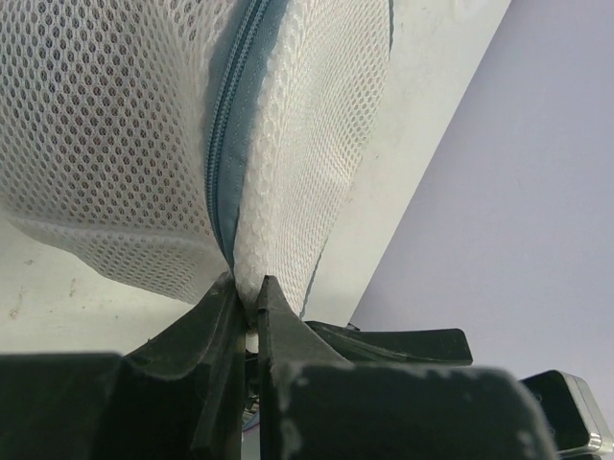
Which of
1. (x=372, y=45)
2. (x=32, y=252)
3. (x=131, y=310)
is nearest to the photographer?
(x=372, y=45)

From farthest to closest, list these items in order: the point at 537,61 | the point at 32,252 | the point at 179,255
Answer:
the point at 537,61 → the point at 32,252 → the point at 179,255

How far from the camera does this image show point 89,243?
0.482 feet

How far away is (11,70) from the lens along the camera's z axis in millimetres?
123

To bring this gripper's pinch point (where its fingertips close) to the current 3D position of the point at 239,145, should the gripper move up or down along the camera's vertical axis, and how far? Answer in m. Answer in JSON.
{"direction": "up", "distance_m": 0.041}

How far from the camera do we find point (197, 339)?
84 millimetres

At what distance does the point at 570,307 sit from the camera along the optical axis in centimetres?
69.1

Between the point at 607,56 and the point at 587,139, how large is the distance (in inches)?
5.50

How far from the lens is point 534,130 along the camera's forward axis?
2.461 ft

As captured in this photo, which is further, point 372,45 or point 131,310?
point 131,310

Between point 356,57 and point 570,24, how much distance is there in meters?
0.764

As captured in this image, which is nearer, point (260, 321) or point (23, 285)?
point (260, 321)

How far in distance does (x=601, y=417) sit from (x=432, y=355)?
93 mm

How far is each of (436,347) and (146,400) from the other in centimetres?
25.1

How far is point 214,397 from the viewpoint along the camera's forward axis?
0.225 ft

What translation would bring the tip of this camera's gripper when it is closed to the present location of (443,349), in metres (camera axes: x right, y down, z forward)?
(0.104, 0.056, 0.118)

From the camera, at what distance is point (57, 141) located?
130mm

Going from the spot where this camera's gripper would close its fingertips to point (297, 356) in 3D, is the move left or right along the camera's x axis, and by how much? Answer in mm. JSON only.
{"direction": "right", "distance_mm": 18}

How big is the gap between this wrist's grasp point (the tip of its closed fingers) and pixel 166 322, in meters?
0.248

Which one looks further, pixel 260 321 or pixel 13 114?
pixel 13 114

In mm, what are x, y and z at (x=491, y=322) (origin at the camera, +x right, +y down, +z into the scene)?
(311, 158, 735)

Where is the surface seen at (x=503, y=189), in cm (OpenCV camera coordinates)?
(33.9, -7.1, 75.8)

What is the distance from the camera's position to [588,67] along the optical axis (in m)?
0.731

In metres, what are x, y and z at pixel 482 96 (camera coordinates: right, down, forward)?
(0.319, -0.245, 0.797)

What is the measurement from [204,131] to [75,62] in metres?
0.050

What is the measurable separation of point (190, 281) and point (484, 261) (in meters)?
0.692

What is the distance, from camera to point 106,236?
0.476ft
